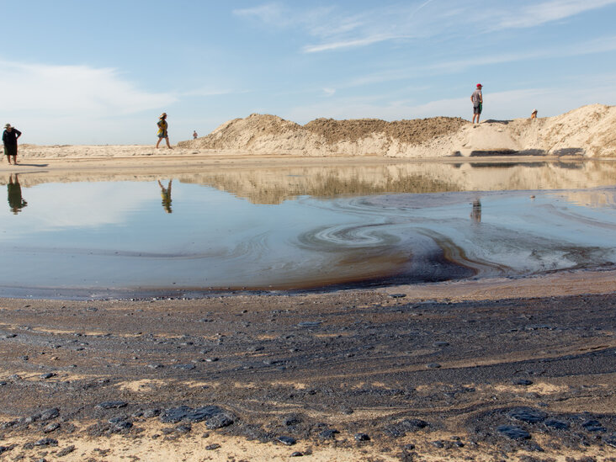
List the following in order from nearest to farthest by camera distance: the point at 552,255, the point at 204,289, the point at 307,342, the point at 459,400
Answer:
the point at 459,400
the point at 307,342
the point at 204,289
the point at 552,255

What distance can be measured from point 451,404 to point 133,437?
154 cm

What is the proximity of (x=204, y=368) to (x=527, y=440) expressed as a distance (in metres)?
1.83

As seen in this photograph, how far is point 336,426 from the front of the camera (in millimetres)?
2461

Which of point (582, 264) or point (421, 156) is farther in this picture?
point (421, 156)

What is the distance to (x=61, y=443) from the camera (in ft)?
7.81

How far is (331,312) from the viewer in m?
4.18

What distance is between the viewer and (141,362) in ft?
10.7

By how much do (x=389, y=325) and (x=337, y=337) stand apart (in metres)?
0.47

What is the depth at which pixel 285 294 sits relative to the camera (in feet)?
16.1

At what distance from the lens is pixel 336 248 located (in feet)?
22.3

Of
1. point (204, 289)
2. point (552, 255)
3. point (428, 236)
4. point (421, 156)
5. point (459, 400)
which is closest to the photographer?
point (459, 400)

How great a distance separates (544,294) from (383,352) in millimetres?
2070

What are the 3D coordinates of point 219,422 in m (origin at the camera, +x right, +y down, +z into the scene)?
(-0.42, 0.92, 2.53)

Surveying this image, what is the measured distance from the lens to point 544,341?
11.2 ft

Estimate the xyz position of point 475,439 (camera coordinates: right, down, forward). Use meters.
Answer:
(0.76, 0.94, 2.30)

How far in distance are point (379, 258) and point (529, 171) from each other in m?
15.8

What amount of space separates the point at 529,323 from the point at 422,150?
3015 cm

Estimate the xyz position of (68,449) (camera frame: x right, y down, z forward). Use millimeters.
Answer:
(-1039, 953, 2331)

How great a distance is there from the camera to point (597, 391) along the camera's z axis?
2.67 metres

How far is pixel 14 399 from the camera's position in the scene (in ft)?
9.23

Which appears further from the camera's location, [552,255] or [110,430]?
[552,255]

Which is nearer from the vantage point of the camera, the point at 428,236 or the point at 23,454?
the point at 23,454
